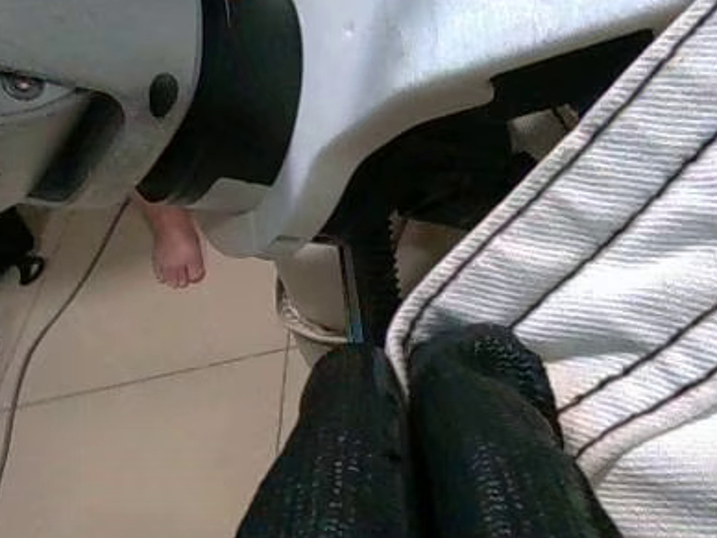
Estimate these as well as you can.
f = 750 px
What's the depth of the point at column 137, row 47 in this frame?
Answer: In this image, the depth of the point at column 137, row 47 is roughly 4.5 inches.
Let me know the depth of the point at column 716, row 180.
Answer: The image puts the point at column 716, row 180 at a depth of 3.4 inches.
Range to the point at column 248, row 117?
Answer: The point at column 248, row 117 lies at roughly 4.9 inches from the camera.
Let me know the depth of the point at column 97, row 98.
Answer: From the lens, the point at column 97, row 98 is about 4.5 inches away.
How far away from the viewer does the point at column 666, row 143 sit?
Answer: Relative to the camera, the point at column 666, row 143 sits at a depth of 3.5 inches.
Can you measure the point at column 97, row 98 to the point at column 716, row 180?
Answer: The straight-line distance between the point at column 97, row 98 and the point at column 716, row 180 is 3.4 inches.
Compute the depth of the point at column 405, row 87 in camera coordinates.
Answer: The camera sees the point at column 405, row 87 at a depth of 4.6 inches.
